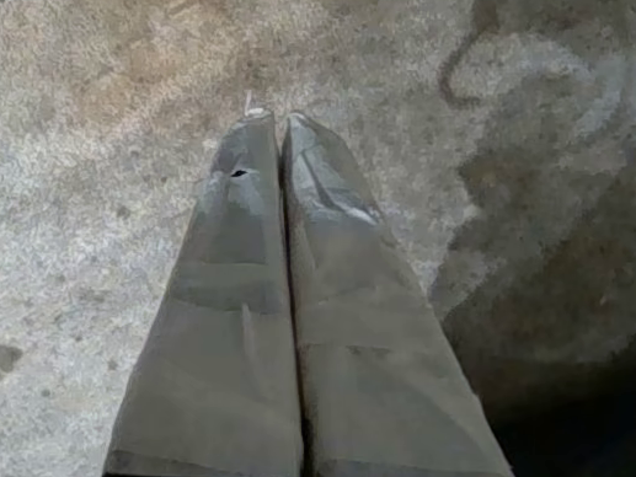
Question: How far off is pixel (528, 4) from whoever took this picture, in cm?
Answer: 48.4

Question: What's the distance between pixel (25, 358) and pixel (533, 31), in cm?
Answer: 38.6

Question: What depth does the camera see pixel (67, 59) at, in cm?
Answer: 46.8

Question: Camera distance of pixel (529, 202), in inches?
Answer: 20.6

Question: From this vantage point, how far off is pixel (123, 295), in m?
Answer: 0.520

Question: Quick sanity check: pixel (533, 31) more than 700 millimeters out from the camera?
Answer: No.

